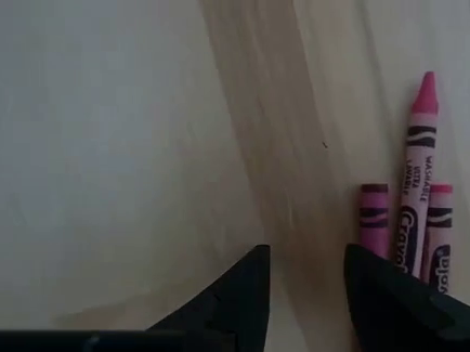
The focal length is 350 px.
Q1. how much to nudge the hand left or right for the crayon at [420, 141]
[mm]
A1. 36 millimetres right

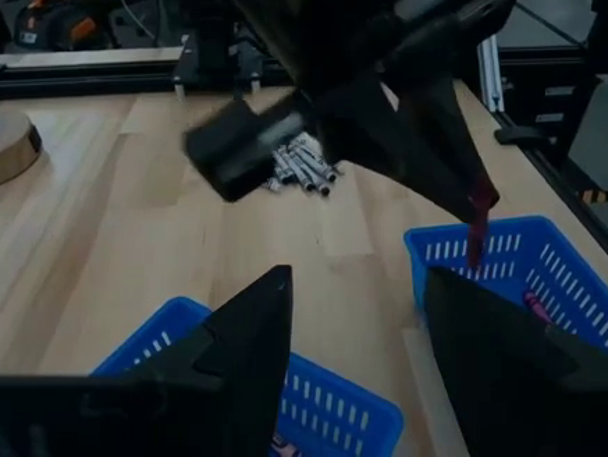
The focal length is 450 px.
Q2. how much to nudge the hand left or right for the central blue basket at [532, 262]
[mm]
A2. 147 millimetres right

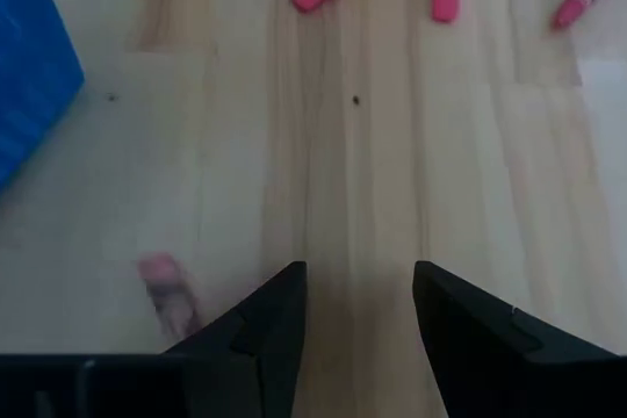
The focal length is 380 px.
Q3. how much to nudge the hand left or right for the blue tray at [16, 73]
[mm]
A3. 83 millimetres left

